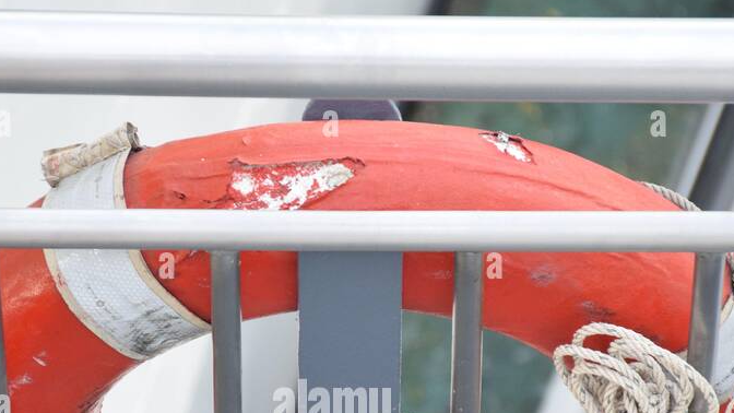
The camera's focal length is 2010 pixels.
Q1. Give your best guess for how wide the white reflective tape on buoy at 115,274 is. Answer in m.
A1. Roughly 0.07 m.

